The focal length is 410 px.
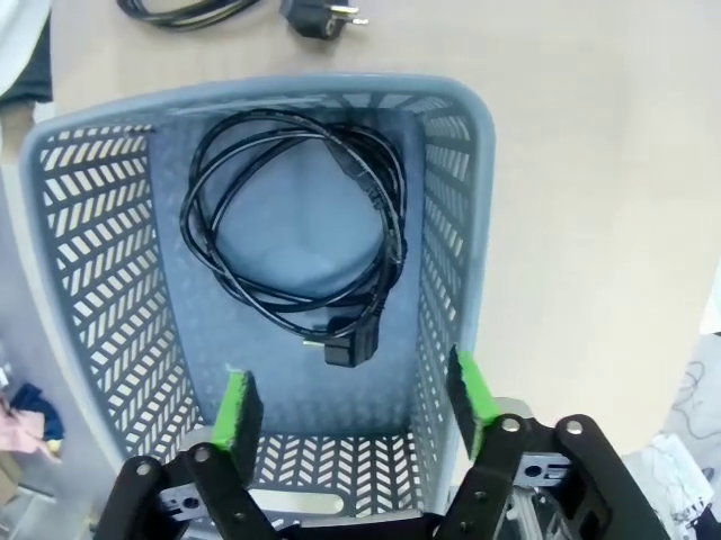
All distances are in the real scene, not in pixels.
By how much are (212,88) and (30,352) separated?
219.7cm

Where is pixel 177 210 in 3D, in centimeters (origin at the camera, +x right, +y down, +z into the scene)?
(-14.1, -5.0, 28.7)

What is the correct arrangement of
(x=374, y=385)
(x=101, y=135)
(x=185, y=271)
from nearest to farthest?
(x=101, y=135)
(x=185, y=271)
(x=374, y=385)

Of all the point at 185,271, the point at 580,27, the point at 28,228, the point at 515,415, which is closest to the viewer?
the point at 515,415

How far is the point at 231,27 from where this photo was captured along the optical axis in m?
0.235

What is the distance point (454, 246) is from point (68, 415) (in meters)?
2.357

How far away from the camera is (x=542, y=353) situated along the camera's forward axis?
333mm

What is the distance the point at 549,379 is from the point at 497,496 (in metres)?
0.305

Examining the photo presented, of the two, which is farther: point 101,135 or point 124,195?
point 124,195

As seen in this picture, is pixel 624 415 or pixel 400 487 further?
pixel 624 415

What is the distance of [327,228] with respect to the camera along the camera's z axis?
291mm

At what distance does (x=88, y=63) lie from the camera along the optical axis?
0.787 feet

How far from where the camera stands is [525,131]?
259 mm

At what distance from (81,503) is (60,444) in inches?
27.19

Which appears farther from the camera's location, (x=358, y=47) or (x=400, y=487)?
(x=400, y=487)

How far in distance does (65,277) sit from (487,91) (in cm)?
28.8

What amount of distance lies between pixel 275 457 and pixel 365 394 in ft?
0.334

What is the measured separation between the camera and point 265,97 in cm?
15.6

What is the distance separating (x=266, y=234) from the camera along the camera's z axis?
0.294 meters

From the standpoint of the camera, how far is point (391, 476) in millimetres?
320

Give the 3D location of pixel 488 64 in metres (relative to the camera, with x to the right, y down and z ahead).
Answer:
(0.085, -0.143, 0.242)

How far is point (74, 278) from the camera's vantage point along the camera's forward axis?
0.196m

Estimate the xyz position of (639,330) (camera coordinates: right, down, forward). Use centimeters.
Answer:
(26.1, 5.1, 32.2)
